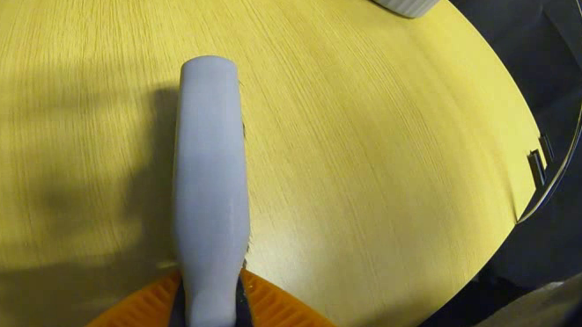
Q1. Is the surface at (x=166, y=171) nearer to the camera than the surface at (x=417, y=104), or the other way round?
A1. The surface at (x=166, y=171).

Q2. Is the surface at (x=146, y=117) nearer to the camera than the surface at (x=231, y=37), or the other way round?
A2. The surface at (x=146, y=117).

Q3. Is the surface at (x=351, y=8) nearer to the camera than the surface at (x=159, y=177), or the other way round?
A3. The surface at (x=159, y=177).

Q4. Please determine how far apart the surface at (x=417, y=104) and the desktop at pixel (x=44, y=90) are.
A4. 32.8 centimetres.

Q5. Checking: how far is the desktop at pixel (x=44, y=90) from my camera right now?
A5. 13.3 centimetres.

